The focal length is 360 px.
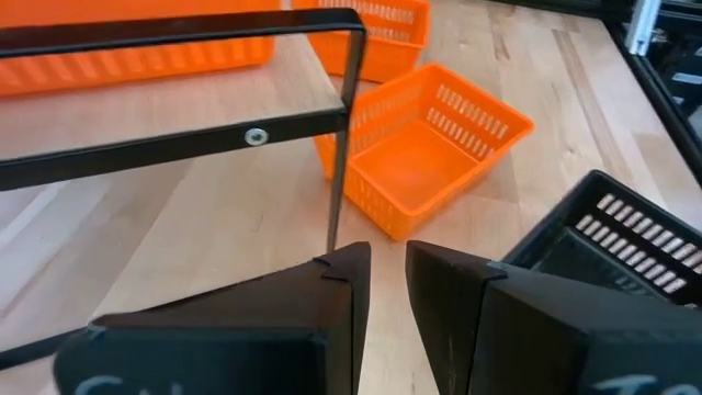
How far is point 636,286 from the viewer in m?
0.273

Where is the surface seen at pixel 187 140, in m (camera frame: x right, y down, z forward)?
(-0.058, -0.021, 0.123)

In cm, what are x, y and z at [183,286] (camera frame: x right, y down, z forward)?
(-11.5, 5.7, 23.9)

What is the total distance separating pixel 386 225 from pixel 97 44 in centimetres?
20.9

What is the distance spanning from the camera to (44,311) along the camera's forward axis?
0.709ft

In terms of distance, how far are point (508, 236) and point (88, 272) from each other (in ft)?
1.031

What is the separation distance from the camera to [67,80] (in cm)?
12.4

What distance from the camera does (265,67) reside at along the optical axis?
14.8cm

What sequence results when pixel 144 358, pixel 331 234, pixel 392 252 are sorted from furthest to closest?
pixel 392 252 > pixel 331 234 > pixel 144 358

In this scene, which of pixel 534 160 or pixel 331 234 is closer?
pixel 331 234

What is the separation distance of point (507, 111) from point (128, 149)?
11.21 inches

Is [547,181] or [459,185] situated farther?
[547,181]

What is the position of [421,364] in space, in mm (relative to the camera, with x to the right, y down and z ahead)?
(43, 103, 224)

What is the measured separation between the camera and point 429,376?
0.220 metres

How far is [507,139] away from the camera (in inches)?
12.29

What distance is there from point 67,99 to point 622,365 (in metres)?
0.166

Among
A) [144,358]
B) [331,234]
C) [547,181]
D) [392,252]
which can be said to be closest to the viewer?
[144,358]

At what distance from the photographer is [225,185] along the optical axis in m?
0.300

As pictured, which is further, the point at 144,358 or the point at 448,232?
the point at 448,232

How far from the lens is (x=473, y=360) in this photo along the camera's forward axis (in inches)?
2.64

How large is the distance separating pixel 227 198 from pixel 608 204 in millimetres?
300

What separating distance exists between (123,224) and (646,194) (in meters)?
0.464

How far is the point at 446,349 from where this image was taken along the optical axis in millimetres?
79
